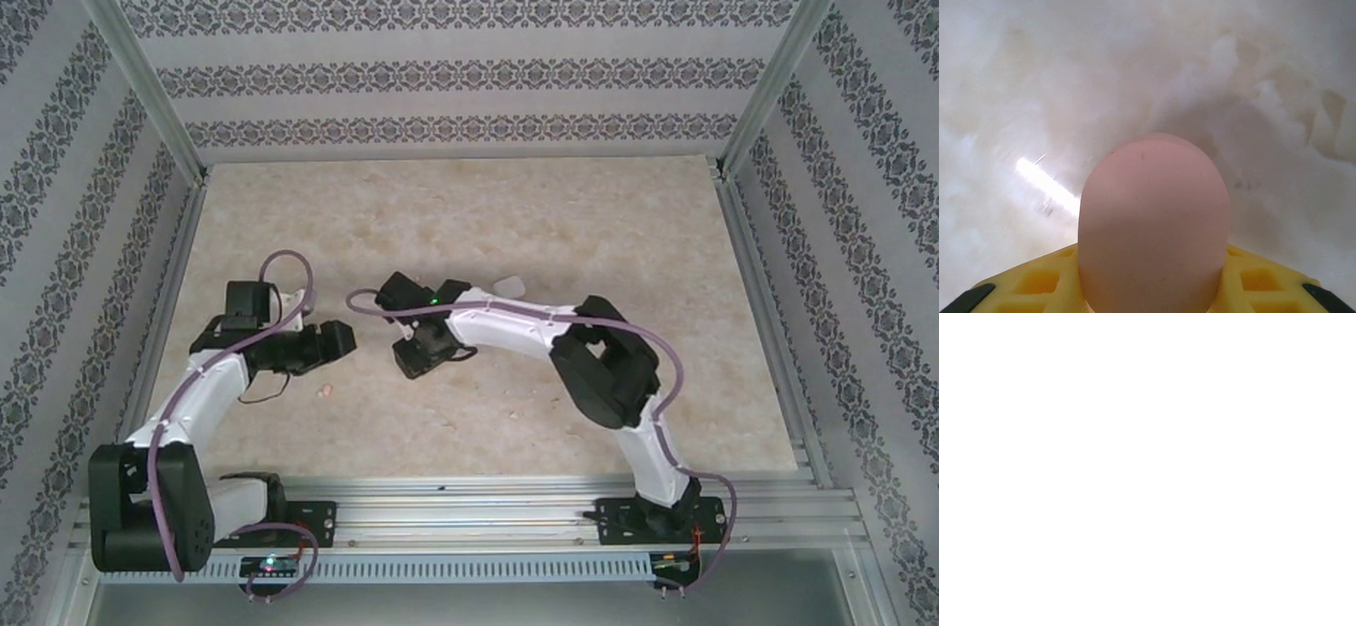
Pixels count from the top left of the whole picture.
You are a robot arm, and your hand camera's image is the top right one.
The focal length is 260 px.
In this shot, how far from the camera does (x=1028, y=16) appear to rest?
0.316 feet

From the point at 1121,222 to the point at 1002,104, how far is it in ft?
0.249

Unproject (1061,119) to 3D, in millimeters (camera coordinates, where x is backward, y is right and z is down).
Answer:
(-103, -34, -16)

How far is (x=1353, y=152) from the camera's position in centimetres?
9.5

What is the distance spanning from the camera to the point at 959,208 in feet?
0.377

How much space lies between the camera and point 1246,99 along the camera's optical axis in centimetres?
9.5

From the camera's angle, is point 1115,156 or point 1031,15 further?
point 1031,15

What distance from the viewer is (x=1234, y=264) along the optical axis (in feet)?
0.241

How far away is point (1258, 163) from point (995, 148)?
10.8cm

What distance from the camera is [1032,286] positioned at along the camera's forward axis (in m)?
0.065

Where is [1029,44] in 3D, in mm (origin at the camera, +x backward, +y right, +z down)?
(-98, -46, -44)

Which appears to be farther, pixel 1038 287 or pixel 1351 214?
pixel 1351 214

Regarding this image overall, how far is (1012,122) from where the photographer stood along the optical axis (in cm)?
10.5

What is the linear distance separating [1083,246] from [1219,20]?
0.286 ft

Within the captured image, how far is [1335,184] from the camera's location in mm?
98

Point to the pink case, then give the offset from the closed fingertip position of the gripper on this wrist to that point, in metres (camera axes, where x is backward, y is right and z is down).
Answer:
[1154,228], offset (0.029, 0.001, -0.018)

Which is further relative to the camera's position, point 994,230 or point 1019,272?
point 994,230
